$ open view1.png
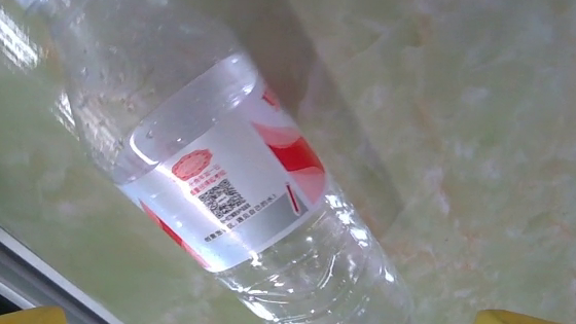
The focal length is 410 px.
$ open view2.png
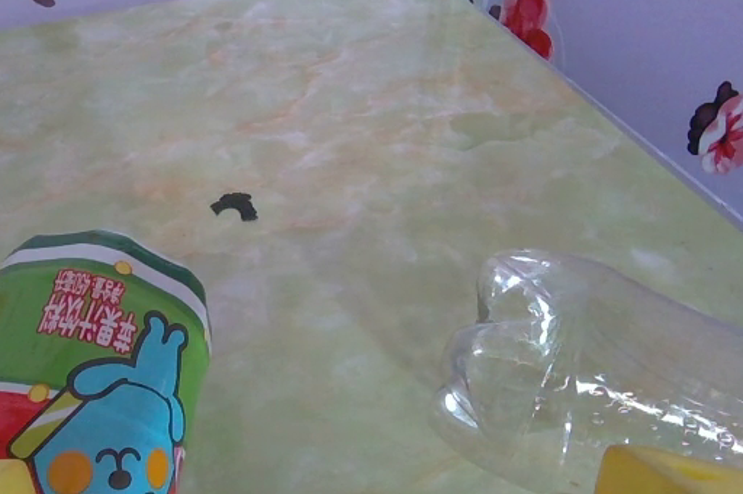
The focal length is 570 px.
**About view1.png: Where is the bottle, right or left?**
left

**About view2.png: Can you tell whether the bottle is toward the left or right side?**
left

